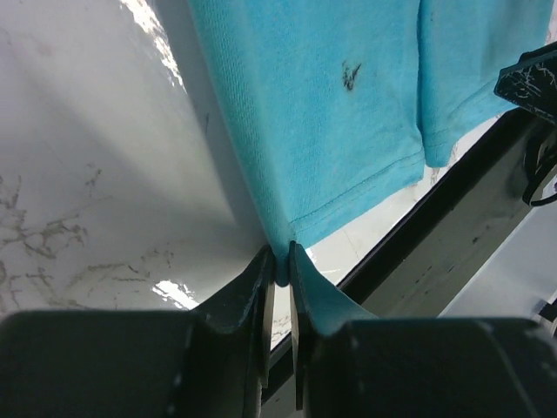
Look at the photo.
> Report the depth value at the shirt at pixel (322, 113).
Maybe 13.0cm.
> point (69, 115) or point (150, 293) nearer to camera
Should be point (69, 115).
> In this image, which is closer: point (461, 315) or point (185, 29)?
Should be point (185, 29).
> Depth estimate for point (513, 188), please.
It's 28.1cm away.
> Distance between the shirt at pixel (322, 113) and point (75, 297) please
It's about 10.7cm.
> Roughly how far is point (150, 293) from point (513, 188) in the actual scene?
29.0cm
